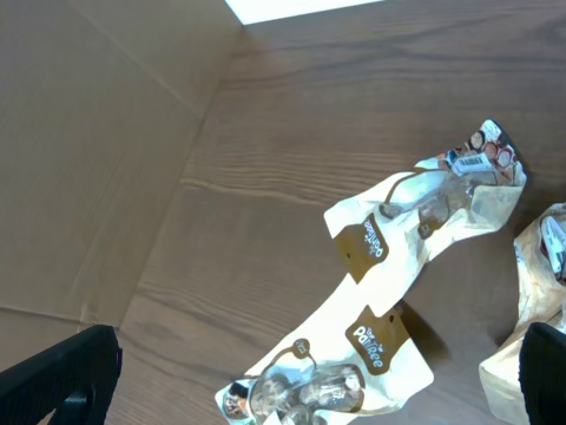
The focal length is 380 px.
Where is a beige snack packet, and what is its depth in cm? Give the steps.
Position in the image: (445, 202)
Edges: (346, 265), (521, 169)
Size in pixels = √((521 − 346)² + (265 − 169)²) = 200 px
Physical size ≈ 20.6 cm
Distance from the camera = focal length × physical size / size in pixels = 380 × 20.6 / 200 = 39.1 cm
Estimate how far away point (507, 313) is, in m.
0.367
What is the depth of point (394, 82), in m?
0.536
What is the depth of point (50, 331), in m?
0.519
